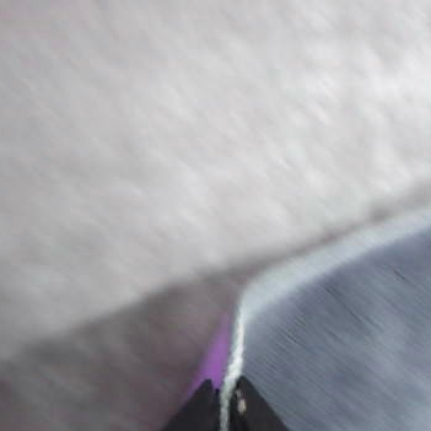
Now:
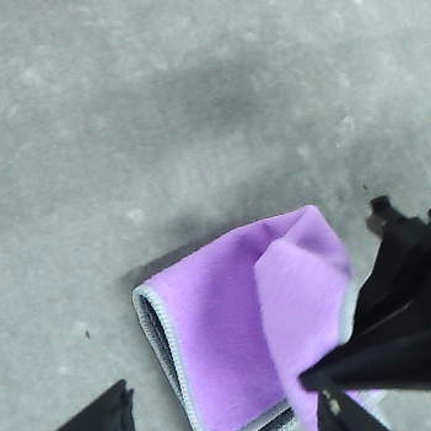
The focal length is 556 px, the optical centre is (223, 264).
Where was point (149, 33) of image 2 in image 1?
[232, 234]
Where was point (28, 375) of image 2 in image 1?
out of view
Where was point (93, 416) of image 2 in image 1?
on the gripper
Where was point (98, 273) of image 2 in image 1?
out of view
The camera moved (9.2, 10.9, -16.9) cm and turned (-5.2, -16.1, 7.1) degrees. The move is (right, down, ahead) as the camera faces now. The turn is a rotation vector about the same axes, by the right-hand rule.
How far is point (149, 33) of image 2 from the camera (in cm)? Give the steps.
Match in image 1: (232, 234)
Lens distortion: small
Corrected for the turn = (232, 234) rotated by (5.2, 16.1, -7.1) degrees = (386, 169)
Shift in x = 386 - 149 = 237 px
Pixels from centre = 386 - 223 = 163 px
Depth = (focal length * move right - pixels from centre * move ahead) / shift = (556 * 9.2 - 163 * (-16.9)) / 237 = (5115.2 - (-2754.7)) / 237 = 7869.9 / 237 = 33.2 cm
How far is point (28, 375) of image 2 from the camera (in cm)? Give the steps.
Match in image 1: out of view, so can't triangulate
Estimated depth ≈ 27.6 cm
